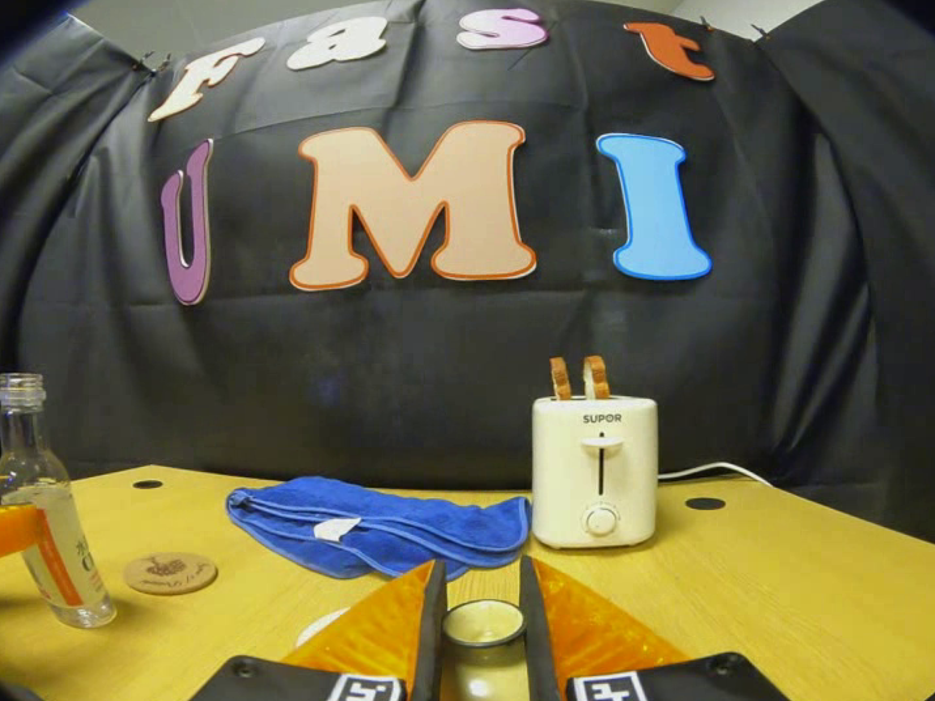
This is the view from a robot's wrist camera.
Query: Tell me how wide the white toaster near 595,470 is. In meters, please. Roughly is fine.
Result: 0.13 m
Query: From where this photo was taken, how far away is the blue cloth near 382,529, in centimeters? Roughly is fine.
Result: 39 cm
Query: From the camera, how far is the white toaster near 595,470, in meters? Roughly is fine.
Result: 0.40 m
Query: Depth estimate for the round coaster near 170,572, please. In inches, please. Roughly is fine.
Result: 10 in
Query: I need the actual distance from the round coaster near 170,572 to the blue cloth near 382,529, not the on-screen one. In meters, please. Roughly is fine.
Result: 0.22 m
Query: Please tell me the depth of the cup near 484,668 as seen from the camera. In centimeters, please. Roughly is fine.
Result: 9 cm
